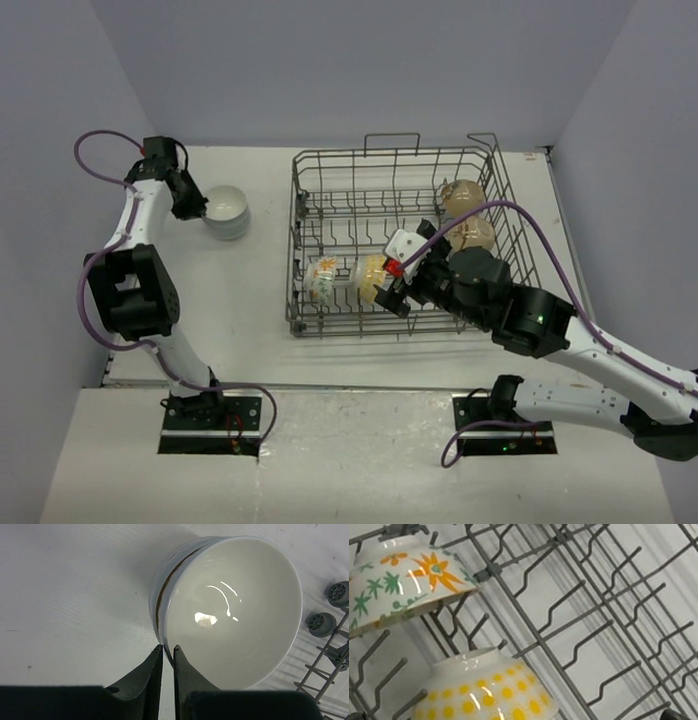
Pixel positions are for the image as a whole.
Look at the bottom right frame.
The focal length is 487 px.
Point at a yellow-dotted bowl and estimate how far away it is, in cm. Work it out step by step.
Position in the image: (481, 704)
Opposite edges: (410, 719), (541, 681)
Size in pixels = sqrt((541 - 410)**2 + (719 - 681)**2) = 136 px
True size ~ 9.9 cm
Distance = focal length * true size / size in pixels = 487 * 9.9 / 136 = 35.5 cm
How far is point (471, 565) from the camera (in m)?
0.529
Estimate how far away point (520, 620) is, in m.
0.526
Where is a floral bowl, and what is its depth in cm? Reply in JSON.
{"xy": [400, 584], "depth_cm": 32.7}
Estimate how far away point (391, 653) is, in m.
0.461
